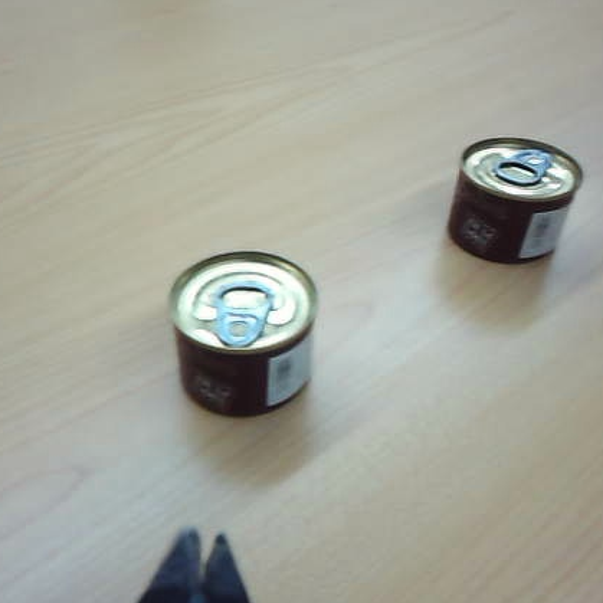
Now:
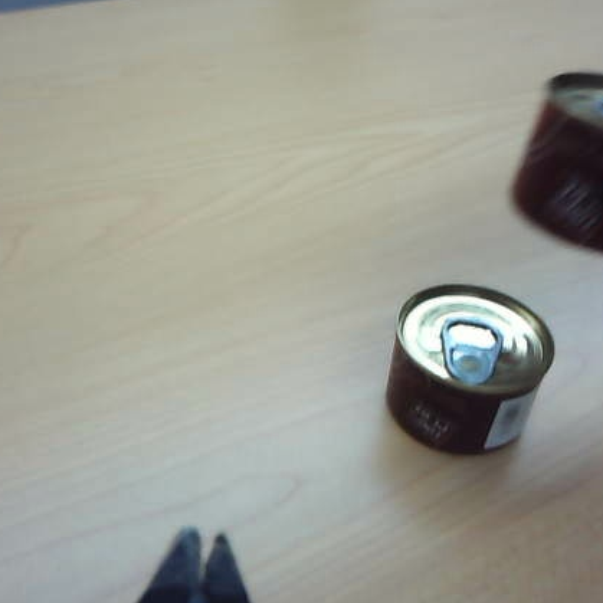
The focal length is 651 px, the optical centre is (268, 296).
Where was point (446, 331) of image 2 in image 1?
[220, 299]
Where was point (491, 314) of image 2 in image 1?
[263, 276]
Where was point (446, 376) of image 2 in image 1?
[217, 343]
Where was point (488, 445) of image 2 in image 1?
[271, 402]
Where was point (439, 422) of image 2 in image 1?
[220, 388]
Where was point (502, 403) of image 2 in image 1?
[271, 360]
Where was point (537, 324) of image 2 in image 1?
[303, 278]
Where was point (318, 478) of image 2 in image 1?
[105, 464]
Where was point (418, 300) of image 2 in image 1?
[192, 273]
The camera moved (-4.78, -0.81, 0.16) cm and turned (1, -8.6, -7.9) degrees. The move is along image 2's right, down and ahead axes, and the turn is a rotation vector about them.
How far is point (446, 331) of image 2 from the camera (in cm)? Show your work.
In image 1: (220, 299)
Lens distortion: small
Without the rotation = (220, 299) rotated by (-1, 8.6, 7.9) degrees = (317, 310)
Shift in x = 317 - 446 = -129 px
Pixels from centre = 317 - 268 = 49 px
Depth = (focal length · move right - pixels from centre · move ahead) / shift = (651 · (-4.78) - 49 · 0.16) / (-129) = (-3111.78 - 7.84) / (-129) = -3119.62 / (-129) = 24.2 cm
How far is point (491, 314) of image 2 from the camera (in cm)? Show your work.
In image 1: (263, 276)
Lens distortion: small
Without the rotation = (263, 276) rotated by (-1, 8.6, 7.9) degrees = (363, 293)
Shift in x = 363 - 491 = -128 px
Pixels from centre = 363 - 268 = 95 px
Depth = (focal length · move right - pixels from centre · move ahead) / shift = (651 · (-4.78) - 95 · 0.16) / (-128) = (-3111.78 - 15.2) / (-128) = -3126.98 / (-128) = 24.4 cm
